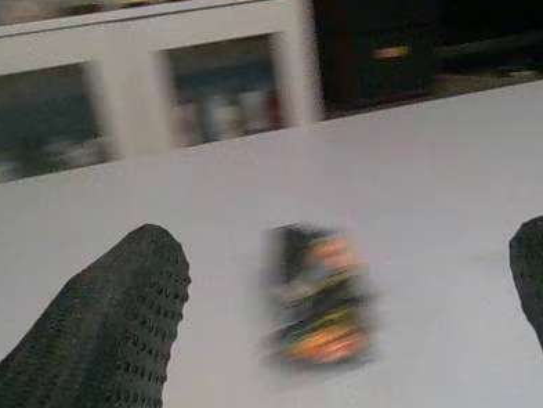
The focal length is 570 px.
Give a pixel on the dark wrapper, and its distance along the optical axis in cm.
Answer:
(317, 296), 30.5 cm

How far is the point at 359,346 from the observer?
0.286 m

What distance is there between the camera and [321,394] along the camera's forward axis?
0.862 ft

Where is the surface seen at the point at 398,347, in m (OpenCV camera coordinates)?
(0.066, 0.075, 0.286)

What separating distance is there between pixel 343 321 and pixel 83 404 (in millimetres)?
237

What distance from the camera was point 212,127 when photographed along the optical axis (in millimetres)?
1160

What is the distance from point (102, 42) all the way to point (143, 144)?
0.199 m

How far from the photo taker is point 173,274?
0.323 ft

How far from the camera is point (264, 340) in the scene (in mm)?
310

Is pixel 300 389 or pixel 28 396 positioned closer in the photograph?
pixel 28 396

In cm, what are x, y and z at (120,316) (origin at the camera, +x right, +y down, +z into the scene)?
(-2.0, 1.5, 7.5)

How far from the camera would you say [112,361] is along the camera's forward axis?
71 millimetres

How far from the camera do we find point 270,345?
0.306 m

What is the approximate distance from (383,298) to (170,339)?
0.830 ft

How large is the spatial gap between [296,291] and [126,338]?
24.8 centimetres

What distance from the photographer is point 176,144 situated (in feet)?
3.658

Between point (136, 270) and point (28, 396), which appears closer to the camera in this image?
point (28, 396)

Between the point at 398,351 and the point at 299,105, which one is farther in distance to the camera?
the point at 299,105
